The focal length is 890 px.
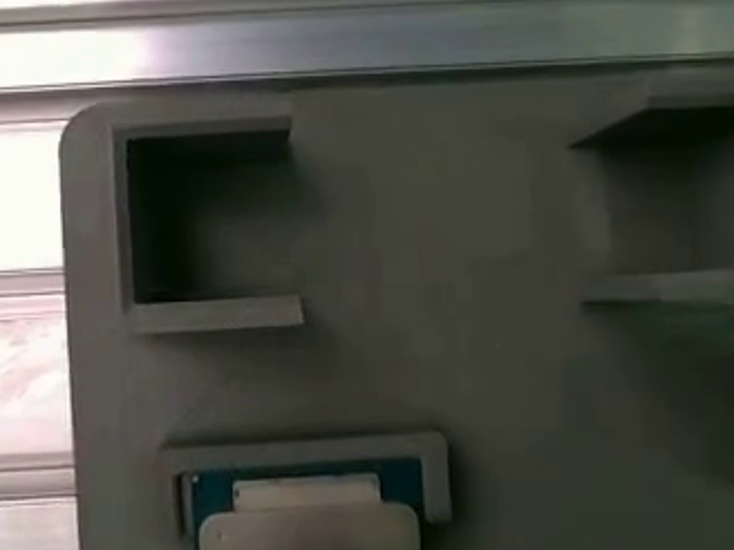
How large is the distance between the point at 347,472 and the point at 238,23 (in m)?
0.099

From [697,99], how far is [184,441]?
0.117 m

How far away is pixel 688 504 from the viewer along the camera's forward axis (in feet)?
0.646

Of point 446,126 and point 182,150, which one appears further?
point 446,126

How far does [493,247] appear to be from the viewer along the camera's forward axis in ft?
0.631

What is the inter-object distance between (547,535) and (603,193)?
2.89 inches

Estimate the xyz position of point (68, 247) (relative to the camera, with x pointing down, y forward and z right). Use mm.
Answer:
(-6, 182, -63)

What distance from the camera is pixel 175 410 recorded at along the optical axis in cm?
18.3

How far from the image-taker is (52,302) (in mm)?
188

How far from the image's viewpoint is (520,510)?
0.630ft

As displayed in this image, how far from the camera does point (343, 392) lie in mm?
188

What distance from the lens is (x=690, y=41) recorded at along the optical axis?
8.11 inches

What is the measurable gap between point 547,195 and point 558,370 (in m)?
0.037

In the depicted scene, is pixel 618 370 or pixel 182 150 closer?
pixel 182 150

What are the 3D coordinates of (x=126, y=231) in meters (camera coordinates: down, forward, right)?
(-0.007, 0.144, -0.040)

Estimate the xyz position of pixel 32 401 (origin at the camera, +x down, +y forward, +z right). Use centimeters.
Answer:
(2.7, 18.6, -7.2)

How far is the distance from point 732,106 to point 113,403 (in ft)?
0.429

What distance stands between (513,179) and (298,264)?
0.049m

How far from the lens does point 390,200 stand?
19.0 cm

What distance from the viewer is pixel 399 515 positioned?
0.571 ft

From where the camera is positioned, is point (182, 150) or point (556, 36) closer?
point (182, 150)
